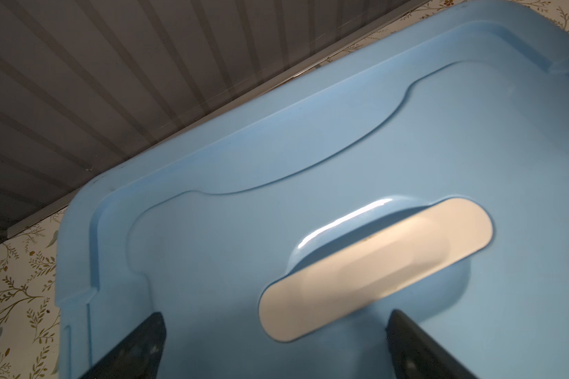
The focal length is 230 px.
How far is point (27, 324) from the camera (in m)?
0.319
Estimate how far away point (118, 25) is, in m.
0.280
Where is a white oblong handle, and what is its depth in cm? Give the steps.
Location: (436, 238)
Edge pixels: (261, 322), (486, 213)
Apparent span = sqrt((486 - 261)^2 + (322 - 213)^2) = 250 px
Actual span ≈ 11.6 cm
Depth = focal length * actual span / apparent span = 230 * 11.6 / 250 = 10.7 cm
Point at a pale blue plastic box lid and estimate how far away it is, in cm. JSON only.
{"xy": [463, 109], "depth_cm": 13.0}
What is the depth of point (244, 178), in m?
0.140
